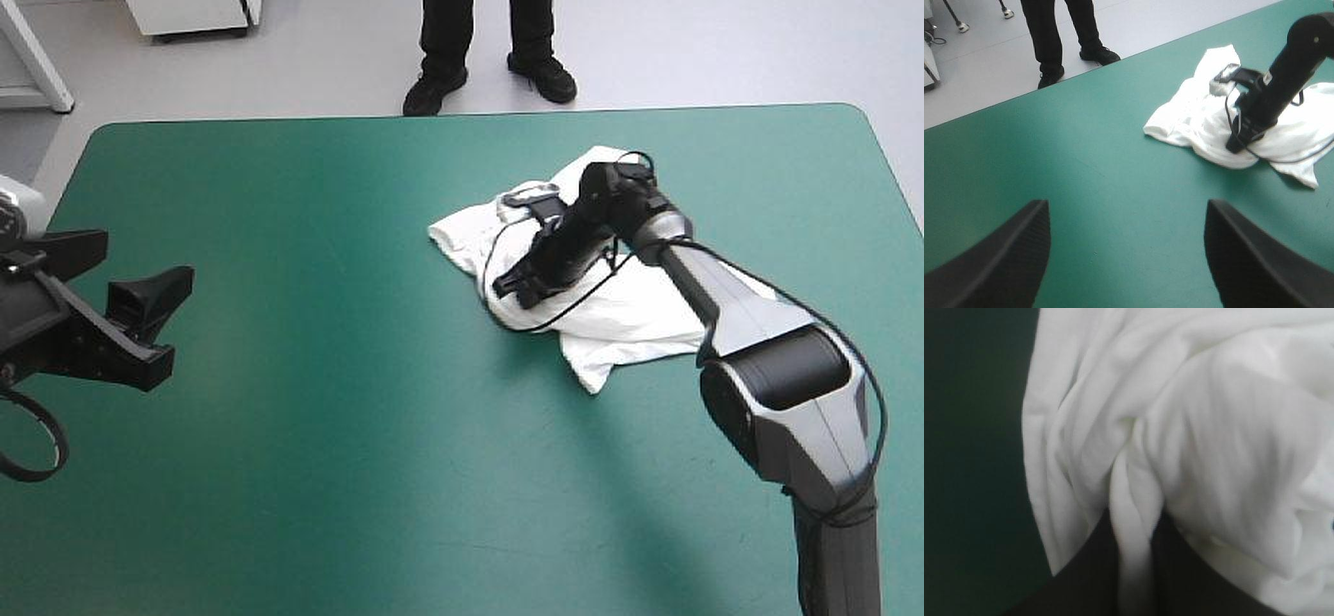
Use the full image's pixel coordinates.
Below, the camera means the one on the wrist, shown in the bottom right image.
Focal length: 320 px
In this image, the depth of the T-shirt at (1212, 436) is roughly 9.9 centimeters.
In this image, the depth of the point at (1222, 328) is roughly 10.3 centimeters.
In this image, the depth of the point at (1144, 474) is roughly 10.5 centimeters.
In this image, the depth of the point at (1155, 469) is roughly 10.4 centimeters.
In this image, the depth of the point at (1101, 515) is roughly 12.2 centimeters.
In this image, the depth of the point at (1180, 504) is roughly 10.5 centimeters.
